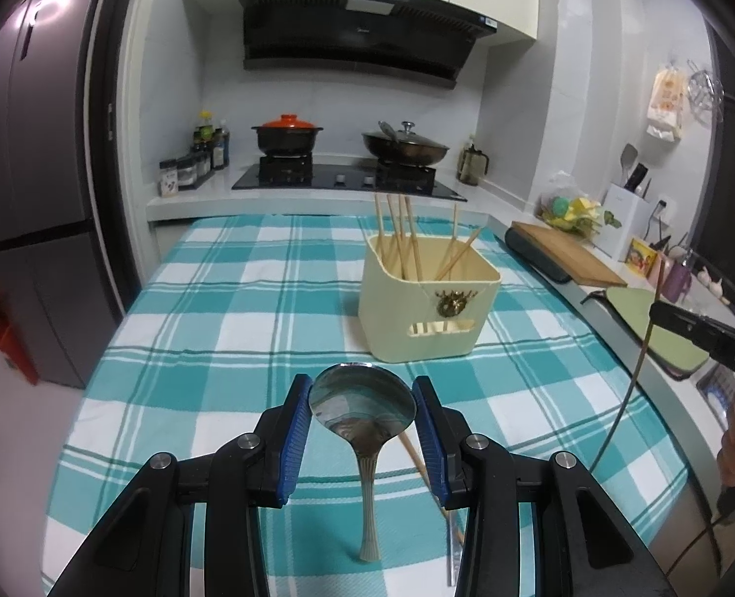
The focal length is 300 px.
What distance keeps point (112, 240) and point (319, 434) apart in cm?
79.0

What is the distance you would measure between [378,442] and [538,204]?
1.15 meters

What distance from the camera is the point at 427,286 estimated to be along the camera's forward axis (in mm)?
325

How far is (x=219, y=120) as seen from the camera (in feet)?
3.34

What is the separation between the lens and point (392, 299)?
335 mm

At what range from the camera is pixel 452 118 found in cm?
120.0

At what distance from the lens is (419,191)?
3.077 feet

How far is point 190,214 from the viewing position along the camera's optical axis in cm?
70.1

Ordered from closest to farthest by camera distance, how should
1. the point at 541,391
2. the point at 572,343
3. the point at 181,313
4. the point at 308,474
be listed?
the point at 308,474
the point at 541,391
the point at 181,313
the point at 572,343

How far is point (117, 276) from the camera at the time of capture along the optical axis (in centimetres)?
67.0

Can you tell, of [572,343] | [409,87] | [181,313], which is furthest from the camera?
[409,87]

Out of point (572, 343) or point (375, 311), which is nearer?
point (375, 311)

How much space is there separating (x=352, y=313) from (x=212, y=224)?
0.48 metres

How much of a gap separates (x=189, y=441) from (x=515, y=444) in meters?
0.36

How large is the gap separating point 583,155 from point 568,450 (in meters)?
1.08

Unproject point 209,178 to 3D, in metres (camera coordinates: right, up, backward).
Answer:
(-0.553, 0.429, -0.911)

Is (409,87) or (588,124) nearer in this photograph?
(588,124)

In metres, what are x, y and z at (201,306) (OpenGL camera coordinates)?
(-0.260, -0.011, -0.427)

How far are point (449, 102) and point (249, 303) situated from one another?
1284 millimetres

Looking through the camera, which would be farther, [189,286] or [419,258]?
[189,286]

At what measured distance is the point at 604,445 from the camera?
11.08 inches

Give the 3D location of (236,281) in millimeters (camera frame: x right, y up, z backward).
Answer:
(-228, 31, -498)

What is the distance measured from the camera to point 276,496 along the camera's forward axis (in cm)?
6.0
